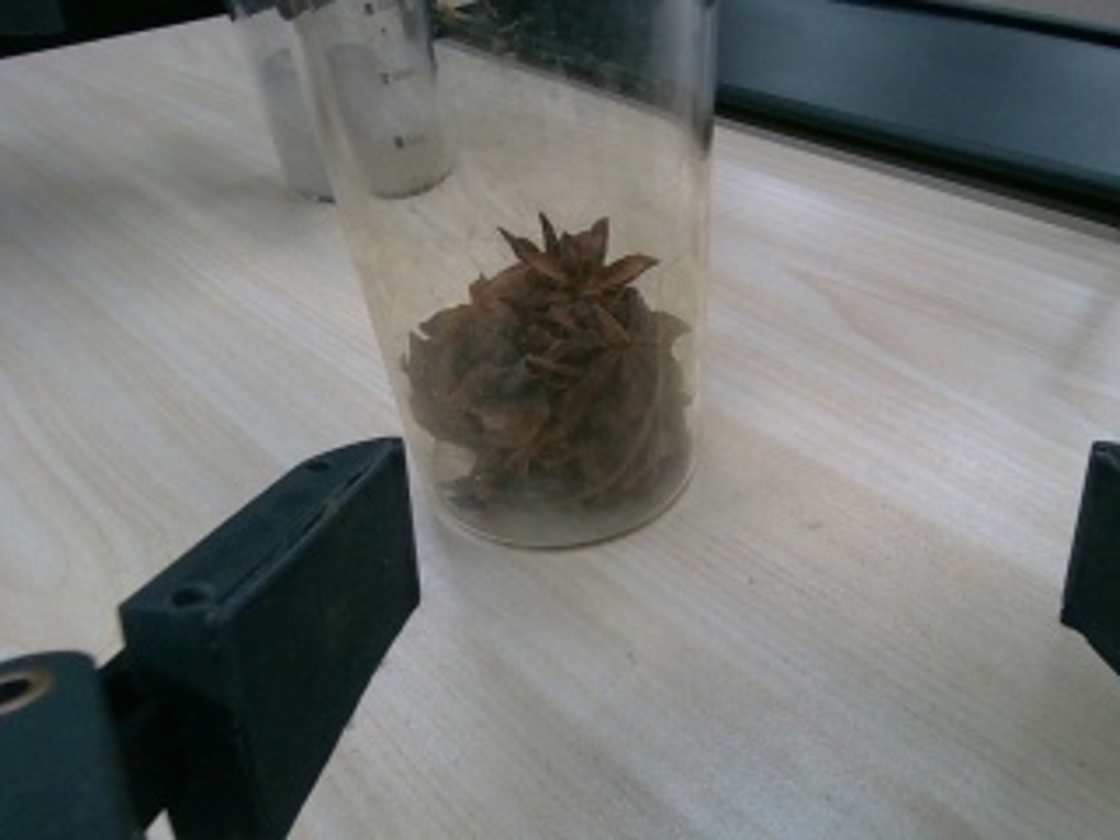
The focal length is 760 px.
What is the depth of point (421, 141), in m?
0.107
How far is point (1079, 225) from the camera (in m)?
0.267
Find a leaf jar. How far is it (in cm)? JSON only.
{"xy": [526, 232], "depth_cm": 11.6}
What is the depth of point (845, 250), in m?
0.251
